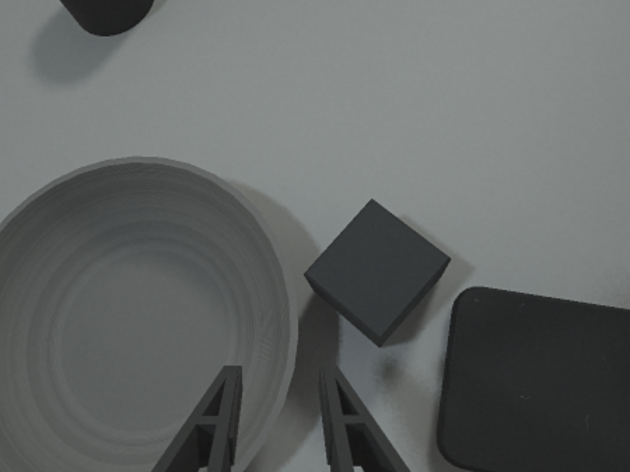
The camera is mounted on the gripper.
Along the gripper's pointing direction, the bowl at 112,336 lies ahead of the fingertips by 9.3 centimeters.
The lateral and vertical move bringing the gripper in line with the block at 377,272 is 3.6 centimeters right and 0.2 centimeters up.
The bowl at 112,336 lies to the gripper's left.
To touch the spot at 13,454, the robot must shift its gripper 11.0 centimeters left, 7.4 centimeters down and 5.4 centimeters forward.
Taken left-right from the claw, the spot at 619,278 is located 13.8 centimeters right.
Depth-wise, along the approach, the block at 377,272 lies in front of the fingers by 6.3 centimeters.
